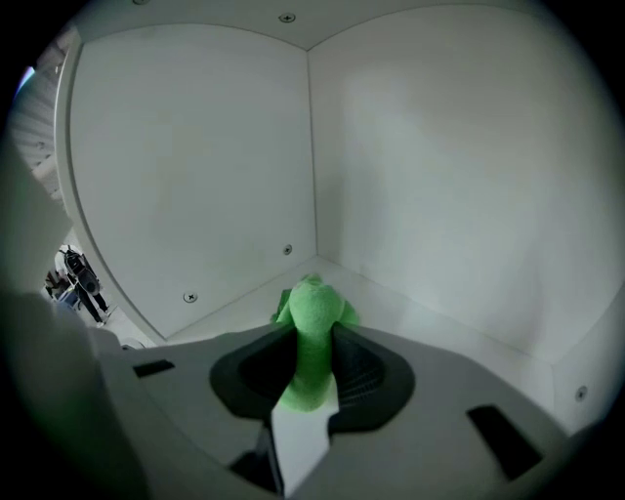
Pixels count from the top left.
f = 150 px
Q1. Given the surface at (246, 212) and the surface at (270, 282), return the one farther from the camera. Reply in plain English.
A1. Of the pair the surface at (246, 212) and the surface at (270, 282), the one farther out is the surface at (270, 282).

Q2. Depth estimate for the surface at (354, 183), please. Reply in plain English.
A2. Measured from the camera, the surface at (354, 183) is 15.5 cm away.

Q3. Find which of the surface at (260, 235) and the surface at (325, 272) lies farther from the camera. Reply in plain English.
A3. Measured from the camera, the farther of the surface at (260, 235) and the surface at (325, 272) is the surface at (325, 272).

Q4. Find the distance between the surface at (186, 249) and the camera. Reply in plain English.
A4. In this image, the depth of the surface at (186, 249) is roughly 10.9 cm.

Q5. What's the length of the vector from the surface at (186, 249) to the surface at (210, 176)? Reply in plain English.
A5. In the real scene, the surface at (186, 249) and the surface at (210, 176) are separated by 6.9 cm, point to point.

Q6. Depth estimate for the surface at (210, 176), please. Reply in plain English.
A6. In this image, the depth of the surface at (210, 176) is roughly 10.5 cm.

